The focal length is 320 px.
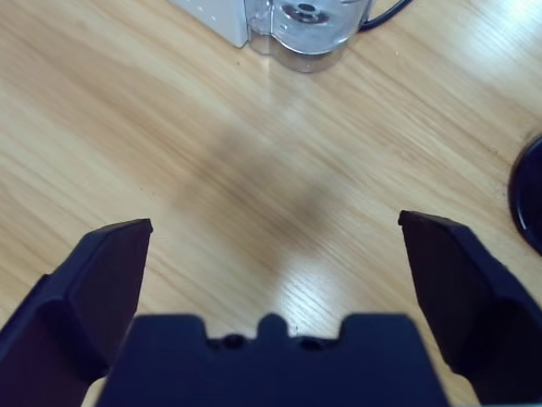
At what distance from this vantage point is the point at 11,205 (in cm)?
25.2

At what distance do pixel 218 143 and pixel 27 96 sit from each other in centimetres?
15.5

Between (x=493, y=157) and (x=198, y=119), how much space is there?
9.19 inches

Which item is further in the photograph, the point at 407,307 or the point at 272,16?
the point at 407,307

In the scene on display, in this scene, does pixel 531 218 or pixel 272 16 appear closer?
pixel 272 16

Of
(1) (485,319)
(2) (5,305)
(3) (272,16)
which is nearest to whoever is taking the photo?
(1) (485,319)

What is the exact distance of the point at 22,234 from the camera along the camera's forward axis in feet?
0.82

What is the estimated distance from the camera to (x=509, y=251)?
9.82 inches

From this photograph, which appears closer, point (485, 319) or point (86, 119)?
point (485, 319)

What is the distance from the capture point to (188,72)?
265mm

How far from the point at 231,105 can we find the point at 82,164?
0.410ft

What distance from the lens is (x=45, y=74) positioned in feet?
0.87

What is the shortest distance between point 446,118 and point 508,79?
0.06m

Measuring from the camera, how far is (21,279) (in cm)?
24.5

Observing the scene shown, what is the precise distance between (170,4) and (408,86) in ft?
0.65

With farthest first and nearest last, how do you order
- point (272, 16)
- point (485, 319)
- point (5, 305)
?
1. point (5, 305)
2. point (272, 16)
3. point (485, 319)

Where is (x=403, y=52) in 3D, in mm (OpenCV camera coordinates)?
(104, -118, 268)

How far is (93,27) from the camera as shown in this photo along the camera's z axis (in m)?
0.27

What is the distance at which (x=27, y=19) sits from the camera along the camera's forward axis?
270 millimetres

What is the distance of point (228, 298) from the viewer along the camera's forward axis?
0.800 ft

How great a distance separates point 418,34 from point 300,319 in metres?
0.24

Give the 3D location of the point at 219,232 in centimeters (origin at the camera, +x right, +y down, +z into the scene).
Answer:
(-4.0, 2.3, 25.0)

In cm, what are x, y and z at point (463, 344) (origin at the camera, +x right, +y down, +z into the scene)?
(4.9, 3.6, 7.9)
